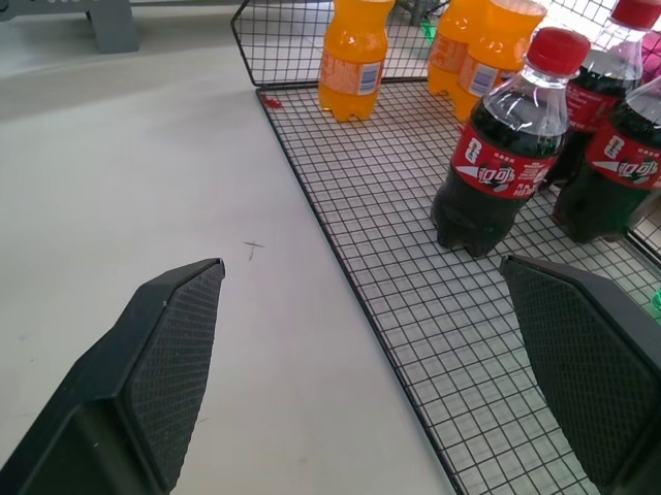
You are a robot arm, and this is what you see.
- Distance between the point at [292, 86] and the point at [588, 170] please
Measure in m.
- ~0.306 metres
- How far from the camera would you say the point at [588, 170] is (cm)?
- ~30.5 centimetres
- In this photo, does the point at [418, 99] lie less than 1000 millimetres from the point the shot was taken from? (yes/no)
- yes
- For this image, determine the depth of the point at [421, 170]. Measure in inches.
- ~15.2 inches
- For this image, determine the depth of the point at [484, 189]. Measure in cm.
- ~26.5 centimetres
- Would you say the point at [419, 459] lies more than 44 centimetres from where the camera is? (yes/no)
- no
